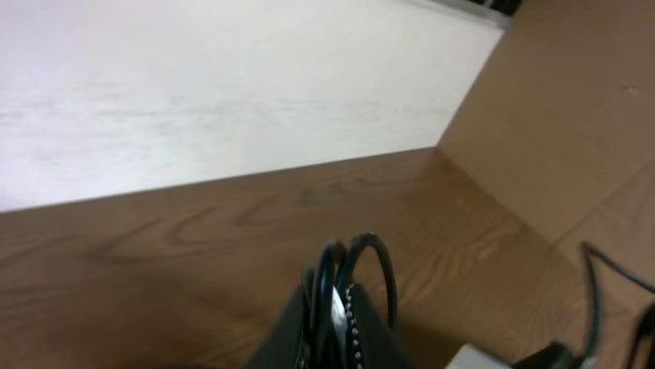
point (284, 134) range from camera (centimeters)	62.0
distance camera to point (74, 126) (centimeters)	40.5
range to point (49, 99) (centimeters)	37.1
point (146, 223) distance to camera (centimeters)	47.8
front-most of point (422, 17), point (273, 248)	point (273, 248)
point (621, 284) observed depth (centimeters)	72.3
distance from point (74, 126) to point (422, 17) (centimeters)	59.1
